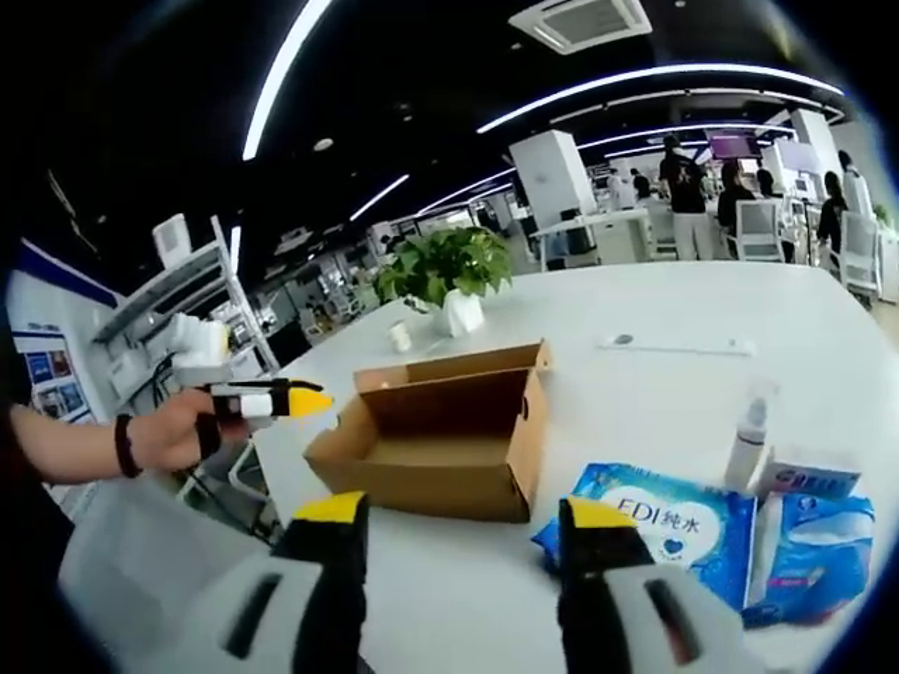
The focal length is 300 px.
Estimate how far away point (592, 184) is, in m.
4.855
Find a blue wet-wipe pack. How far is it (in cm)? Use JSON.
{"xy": [676, 534], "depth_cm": 14.7}
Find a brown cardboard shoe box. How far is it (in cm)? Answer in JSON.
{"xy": [438, 435], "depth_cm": 43.5}
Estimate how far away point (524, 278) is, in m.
1.184
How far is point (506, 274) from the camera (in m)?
0.728
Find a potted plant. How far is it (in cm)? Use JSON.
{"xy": [441, 273], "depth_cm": 71.1}
